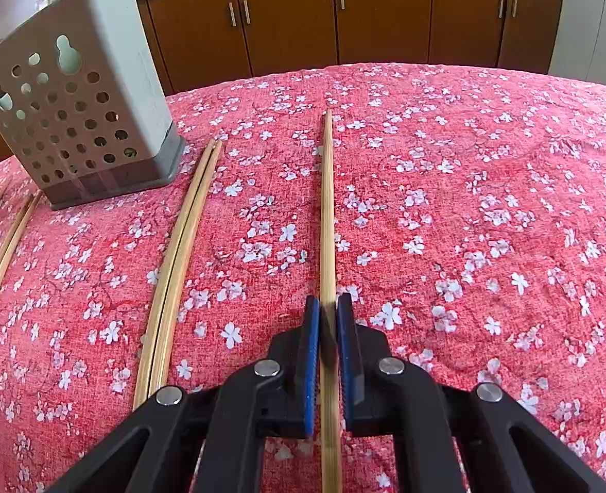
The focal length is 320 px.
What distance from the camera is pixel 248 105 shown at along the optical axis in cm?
24.8

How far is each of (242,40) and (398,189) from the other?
1264 mm

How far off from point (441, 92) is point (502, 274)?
190mm

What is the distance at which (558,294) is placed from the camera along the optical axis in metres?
0.11

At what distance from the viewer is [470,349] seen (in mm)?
109

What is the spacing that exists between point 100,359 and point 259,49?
133.0 centimetres

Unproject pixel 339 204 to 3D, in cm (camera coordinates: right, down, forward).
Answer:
(1.9, -2.2, 16.8)

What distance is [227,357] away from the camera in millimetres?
123

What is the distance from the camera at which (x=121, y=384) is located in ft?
0.39

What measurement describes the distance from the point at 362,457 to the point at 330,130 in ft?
0.63

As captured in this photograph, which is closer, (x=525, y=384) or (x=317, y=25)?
(x=525, y=384)

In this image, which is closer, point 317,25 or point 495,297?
point 495,297

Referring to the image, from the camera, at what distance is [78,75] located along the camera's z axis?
0.413ft

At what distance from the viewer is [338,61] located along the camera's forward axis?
119.6cm

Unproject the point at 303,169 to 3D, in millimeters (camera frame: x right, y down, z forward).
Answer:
(0, -46, 189)

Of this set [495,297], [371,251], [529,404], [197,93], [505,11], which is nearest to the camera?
[529,404]

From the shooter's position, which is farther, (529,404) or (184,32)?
(184,32)

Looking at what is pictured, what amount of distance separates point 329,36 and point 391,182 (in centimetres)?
123.7

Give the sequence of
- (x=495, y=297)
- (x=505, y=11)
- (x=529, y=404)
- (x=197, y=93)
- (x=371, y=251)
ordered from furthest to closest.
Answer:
(x=505, y=11) → (x=197, y=93) → (x=371, y=251) → (x=495, y=297) → (x=529, y=404)

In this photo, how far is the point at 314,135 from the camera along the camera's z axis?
0.21m

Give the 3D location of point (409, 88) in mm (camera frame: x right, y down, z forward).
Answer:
(92, -140, 246)

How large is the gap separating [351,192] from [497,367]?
0.12 meters

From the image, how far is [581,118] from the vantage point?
0.677 feet
